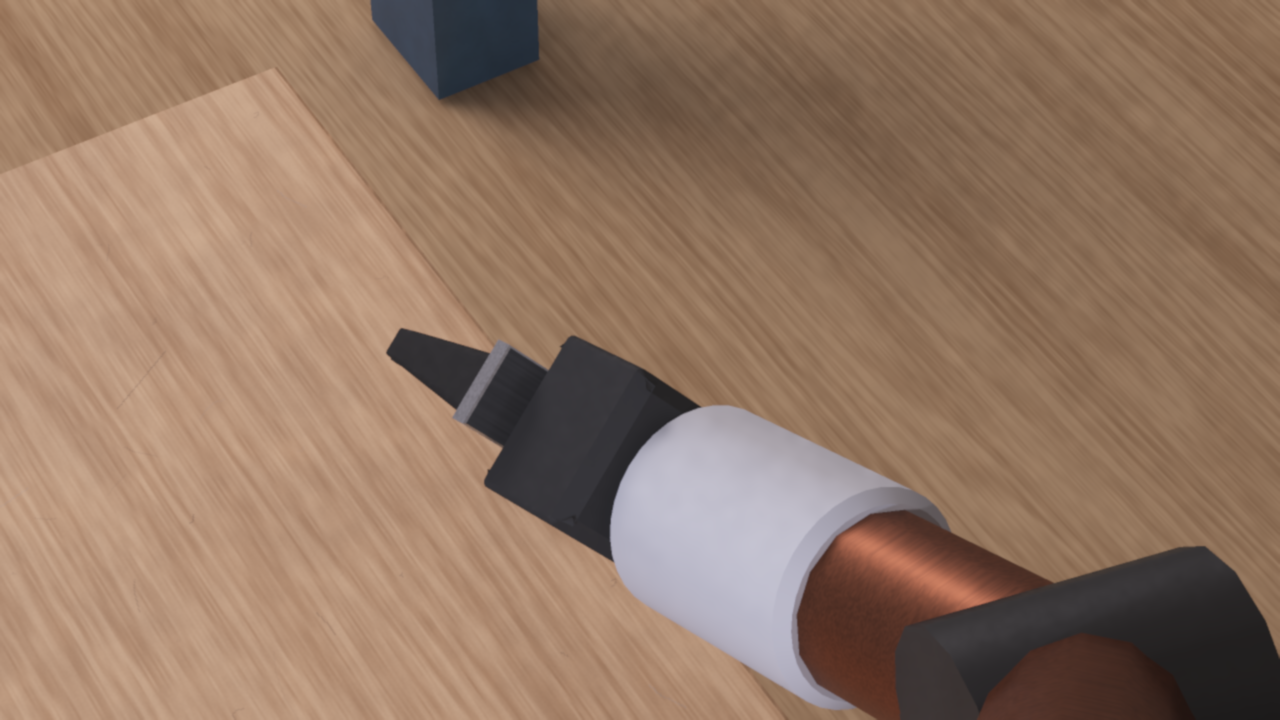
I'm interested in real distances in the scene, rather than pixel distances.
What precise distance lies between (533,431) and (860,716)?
1227mm

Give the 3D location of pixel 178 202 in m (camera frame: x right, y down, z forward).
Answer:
(-0.182, -0.062, 1.120)

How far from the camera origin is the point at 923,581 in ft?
1.953

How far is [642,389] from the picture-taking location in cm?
66.9

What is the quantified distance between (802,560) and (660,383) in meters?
0.075

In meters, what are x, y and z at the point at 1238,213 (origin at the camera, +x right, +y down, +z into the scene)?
(0.464, -0.114, 2.199)

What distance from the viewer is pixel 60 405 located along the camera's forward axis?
104.8 cm

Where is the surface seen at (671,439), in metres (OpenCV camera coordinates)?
(0.007, 0.019, 0.664)

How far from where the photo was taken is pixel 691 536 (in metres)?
0.643

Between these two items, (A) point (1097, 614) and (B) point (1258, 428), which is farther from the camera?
(B) point (1258, 428)

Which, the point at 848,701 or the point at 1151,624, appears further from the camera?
the point at 848,701

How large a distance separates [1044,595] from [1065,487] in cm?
146.2

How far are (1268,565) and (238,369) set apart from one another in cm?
108.8

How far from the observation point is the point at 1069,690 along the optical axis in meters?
0.511

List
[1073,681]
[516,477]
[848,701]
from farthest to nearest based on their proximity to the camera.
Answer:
[516,477]
[848,701]
[1073,681]

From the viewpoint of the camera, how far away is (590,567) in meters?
0.998

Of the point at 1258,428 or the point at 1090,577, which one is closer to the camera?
the point at 1090,577

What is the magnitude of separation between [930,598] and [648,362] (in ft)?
4.931

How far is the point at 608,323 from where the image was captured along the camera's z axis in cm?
211.9

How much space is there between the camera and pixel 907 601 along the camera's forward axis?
595 millimetres

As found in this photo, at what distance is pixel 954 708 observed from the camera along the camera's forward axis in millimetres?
558

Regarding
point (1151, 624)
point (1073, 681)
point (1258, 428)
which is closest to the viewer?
point (1073, 681)
